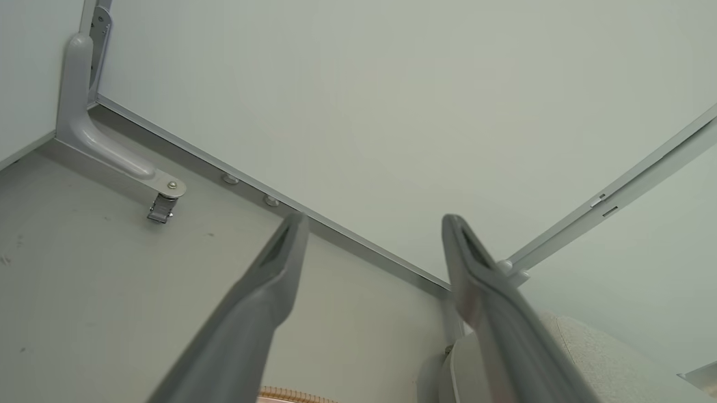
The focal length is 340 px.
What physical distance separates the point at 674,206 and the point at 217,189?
3.430 ft

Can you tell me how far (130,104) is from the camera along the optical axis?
66.3 cm

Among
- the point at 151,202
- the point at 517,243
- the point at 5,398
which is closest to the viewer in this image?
the point at 5,398

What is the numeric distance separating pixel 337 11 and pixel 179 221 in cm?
48.5

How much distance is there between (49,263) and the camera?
48.1cm

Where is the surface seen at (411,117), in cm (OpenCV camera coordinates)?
(10.1, -16.1, 65.0)

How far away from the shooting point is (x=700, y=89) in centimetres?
57.5

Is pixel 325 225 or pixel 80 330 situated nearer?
pixel 80 330

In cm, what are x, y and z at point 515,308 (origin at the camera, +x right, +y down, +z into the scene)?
(3.7, 2.5, 7.5)

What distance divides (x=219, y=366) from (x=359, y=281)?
31.26 inches

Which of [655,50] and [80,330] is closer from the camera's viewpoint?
[80,330]

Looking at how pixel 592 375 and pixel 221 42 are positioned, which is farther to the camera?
pixel 221 42

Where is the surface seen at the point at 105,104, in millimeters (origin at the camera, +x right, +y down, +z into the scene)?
(-499, -192, 666)

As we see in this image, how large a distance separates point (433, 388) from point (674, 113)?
0.743 metres

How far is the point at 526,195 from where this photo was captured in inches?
28.78

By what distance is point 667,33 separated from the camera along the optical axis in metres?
0.532

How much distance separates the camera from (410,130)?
664mm

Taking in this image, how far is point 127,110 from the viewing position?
2.200 feet

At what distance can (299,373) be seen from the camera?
579 mm

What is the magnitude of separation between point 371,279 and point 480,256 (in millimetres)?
800

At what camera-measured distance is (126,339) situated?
46.8 cm

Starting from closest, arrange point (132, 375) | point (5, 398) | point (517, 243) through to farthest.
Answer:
point (5, 398), point (132, 375), point (517, 243)

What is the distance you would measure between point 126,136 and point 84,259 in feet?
1.063
